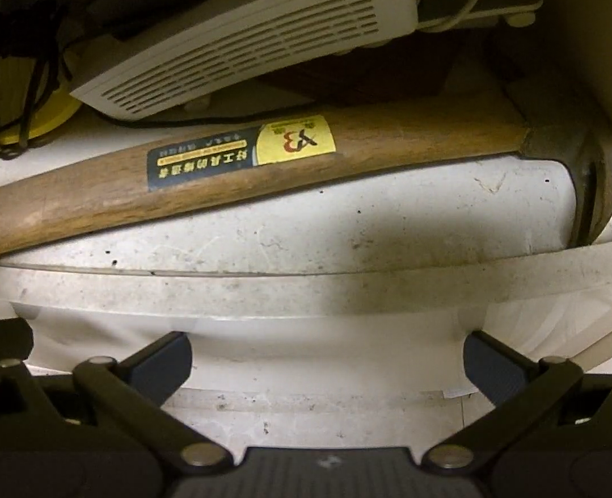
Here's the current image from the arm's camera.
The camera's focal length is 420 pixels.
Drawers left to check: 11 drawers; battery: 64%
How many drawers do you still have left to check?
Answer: I have 11 drawers left to check.
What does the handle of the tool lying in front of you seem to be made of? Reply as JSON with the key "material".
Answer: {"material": "wood"}
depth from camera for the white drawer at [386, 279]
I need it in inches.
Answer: approx. 5.2 inches
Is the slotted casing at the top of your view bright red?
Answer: No, it's white.
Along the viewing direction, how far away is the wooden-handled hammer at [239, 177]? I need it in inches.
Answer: approx. 5.4 inches
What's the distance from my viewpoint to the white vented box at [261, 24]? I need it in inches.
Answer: approx. 5.1 inches
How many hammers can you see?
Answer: Just one.
